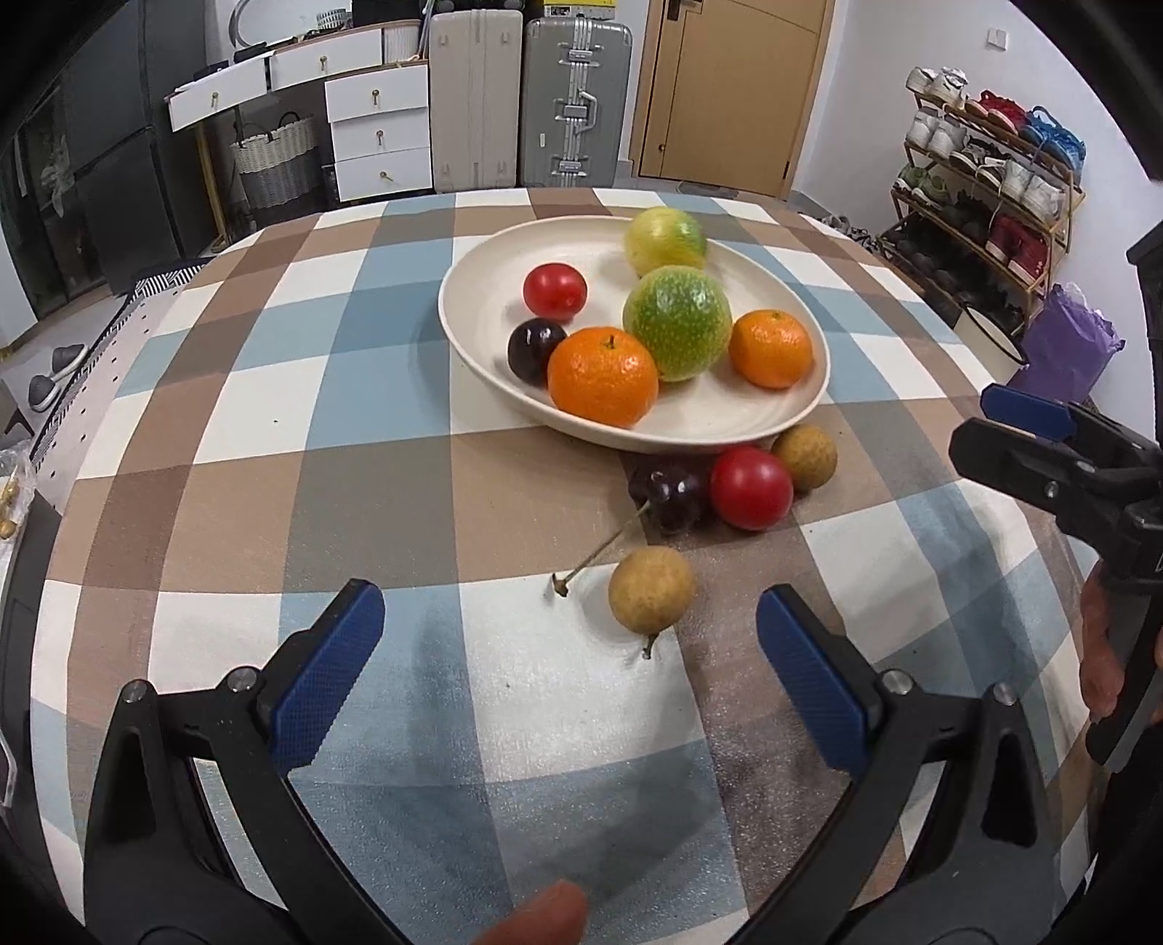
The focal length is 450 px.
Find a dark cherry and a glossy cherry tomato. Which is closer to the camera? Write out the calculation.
Dark cherry: pixel (535, 351), depth ≈ 18.5 cm
Glossy cherry tomato: pixel (751, 485), depth ≈ 14.3 cm
Comparison: 14.3 < 18.5
Answer: glossy cherry tomato
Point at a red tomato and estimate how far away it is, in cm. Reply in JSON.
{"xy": [554, 291], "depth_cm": 20.9}
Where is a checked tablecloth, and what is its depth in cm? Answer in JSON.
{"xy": [240, 408], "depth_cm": 18.4}
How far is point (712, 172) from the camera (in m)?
2.17
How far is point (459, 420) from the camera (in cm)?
18.8
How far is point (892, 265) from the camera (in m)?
1.19
